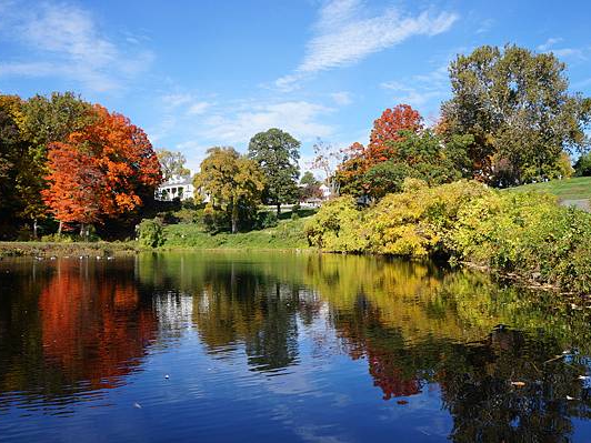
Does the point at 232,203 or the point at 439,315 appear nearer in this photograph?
the point at 439,315

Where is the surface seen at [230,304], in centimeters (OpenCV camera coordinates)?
(-188, 241, 1593)

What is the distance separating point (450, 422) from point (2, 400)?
19.2 ft

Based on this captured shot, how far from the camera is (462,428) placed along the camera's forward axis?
638 centimetres

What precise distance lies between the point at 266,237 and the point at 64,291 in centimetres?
3214

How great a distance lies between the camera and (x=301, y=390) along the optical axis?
7.94 metres

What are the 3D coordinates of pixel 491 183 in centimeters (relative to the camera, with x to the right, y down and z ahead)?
(2072, -399, 5802)

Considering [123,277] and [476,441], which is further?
[123,277]

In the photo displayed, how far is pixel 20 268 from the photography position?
28.1 m

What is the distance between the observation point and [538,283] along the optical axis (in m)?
18.7

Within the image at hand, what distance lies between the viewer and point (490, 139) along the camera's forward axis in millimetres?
50201

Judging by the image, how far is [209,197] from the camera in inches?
2217

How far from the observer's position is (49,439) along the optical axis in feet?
20.0

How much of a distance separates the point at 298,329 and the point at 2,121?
4183cm

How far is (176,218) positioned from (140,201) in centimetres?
775

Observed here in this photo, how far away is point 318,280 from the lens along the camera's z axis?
2257cm

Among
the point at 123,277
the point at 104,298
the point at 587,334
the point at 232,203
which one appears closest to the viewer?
the point at 587,334

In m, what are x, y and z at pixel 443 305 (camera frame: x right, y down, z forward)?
(4.03, 2.29, 14.91)

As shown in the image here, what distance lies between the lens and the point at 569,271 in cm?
1565

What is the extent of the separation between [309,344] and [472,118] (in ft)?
140

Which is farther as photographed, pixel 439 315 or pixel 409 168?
pixel 409 168

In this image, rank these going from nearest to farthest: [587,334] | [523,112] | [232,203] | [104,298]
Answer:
[587,334] → [104,298] → [523,112] → [232,203]

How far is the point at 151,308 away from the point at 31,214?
37.2m
